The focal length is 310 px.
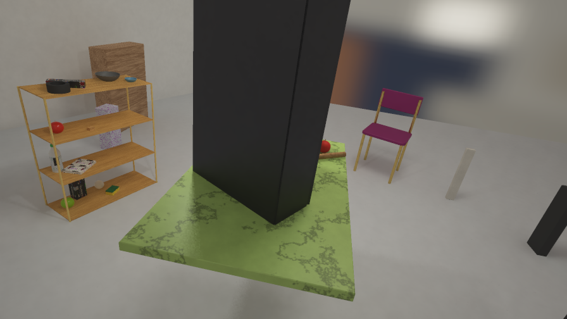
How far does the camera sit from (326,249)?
867 millimetres

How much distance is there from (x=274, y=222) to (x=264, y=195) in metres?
0.089

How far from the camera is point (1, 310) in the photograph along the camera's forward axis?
1.489 meters

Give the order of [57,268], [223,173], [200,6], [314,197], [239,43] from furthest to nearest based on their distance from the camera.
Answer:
[57,268], [314,197], [223,173], [200,6], [239,43]

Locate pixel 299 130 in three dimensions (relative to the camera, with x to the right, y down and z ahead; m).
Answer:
(0.044, -0.078, 0.838)

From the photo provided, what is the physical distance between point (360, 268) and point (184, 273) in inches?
44.10

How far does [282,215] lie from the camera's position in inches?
37.24

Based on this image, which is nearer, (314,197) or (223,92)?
(223,92)

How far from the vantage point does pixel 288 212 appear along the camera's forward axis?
96.9 cm

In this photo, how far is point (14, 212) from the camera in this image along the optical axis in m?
2.099

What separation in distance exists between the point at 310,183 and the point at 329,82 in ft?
1.073

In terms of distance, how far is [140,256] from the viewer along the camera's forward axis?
6.229 feet

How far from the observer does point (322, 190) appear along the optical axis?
115.2 cm

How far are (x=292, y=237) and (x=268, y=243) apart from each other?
0.076 meters

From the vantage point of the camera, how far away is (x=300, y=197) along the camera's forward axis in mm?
990

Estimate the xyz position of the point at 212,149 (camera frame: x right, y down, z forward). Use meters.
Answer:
(-0.239, -0.033, 1.041)

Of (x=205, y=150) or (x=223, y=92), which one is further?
(x=205, y=150)

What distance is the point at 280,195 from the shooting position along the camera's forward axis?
89.0 centimetres

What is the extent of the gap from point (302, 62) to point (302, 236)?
0.485 metres

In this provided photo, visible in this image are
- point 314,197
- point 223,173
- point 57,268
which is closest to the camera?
point 223,173

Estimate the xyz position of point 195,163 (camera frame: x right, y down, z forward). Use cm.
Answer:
(-32.3, 1.5, 113.3)

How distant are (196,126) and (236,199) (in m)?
0.289

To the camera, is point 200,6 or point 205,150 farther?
point 205,150
